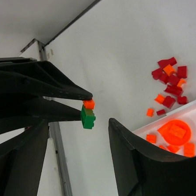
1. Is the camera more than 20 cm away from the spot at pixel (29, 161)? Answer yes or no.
No
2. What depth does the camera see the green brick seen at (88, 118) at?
18.8 cm
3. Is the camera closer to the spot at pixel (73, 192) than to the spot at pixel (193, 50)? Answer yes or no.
No
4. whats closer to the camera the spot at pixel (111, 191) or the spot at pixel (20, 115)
The spot at pixel (20, 115)
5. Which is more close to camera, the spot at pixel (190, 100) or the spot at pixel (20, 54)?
The spot at pixel (190, 100)
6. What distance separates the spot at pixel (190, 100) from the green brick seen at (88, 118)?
23.9 cm
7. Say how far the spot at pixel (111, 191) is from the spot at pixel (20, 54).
64.3 cm
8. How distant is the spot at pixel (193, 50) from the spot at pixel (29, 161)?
37.3 cm
